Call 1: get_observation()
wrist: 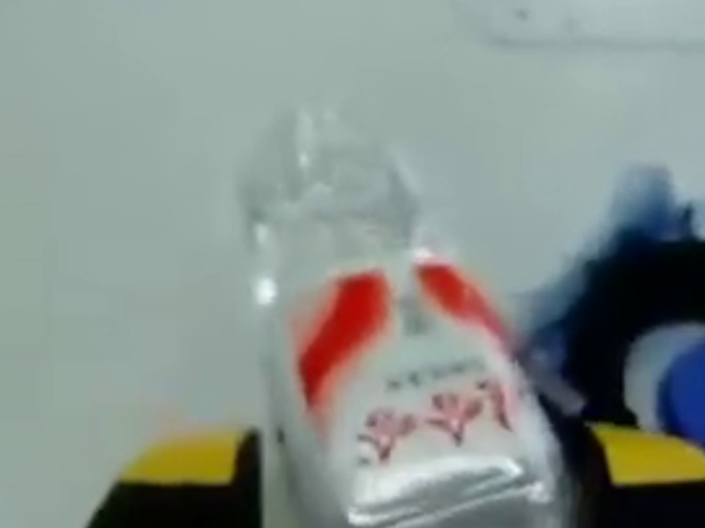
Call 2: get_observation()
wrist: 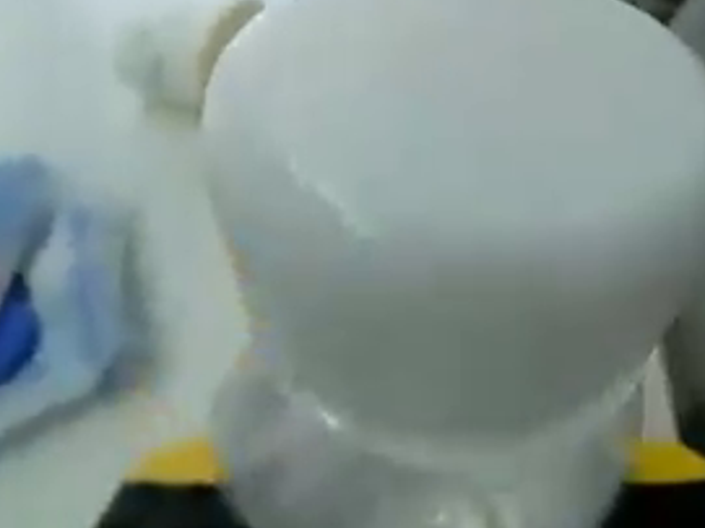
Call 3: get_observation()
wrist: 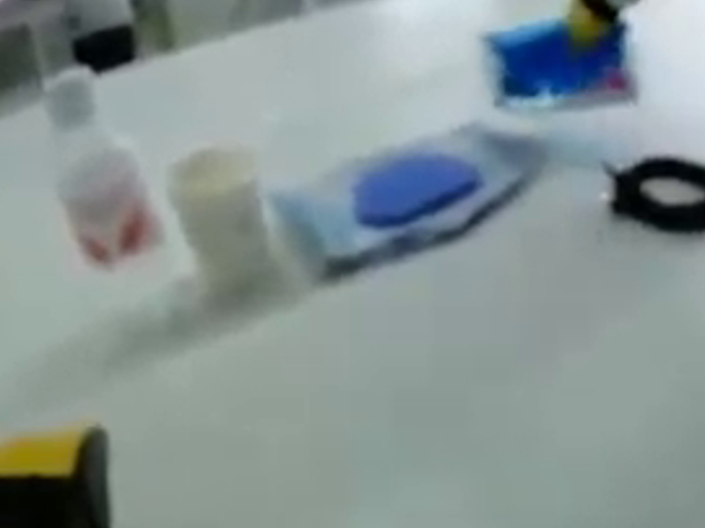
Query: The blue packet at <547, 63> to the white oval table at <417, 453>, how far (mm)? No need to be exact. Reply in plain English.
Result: Approximately 343 millimetres.
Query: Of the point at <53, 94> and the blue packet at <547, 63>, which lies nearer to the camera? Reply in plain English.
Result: The point at <53, 94> is closer to the camera.
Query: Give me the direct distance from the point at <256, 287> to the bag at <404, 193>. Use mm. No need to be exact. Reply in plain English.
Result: It comes to 141 millimetres.
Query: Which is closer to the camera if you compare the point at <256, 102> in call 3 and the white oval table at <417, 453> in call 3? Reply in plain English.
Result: The white oval table at <417, 453> in call 3 sits closer.
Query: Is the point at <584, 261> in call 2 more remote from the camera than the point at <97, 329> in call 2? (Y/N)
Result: N
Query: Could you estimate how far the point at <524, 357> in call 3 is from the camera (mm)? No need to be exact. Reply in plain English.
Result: Somewhere near 303 millimetres.
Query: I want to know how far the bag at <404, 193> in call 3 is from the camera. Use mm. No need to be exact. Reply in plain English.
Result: Depth: 441 millimetres.
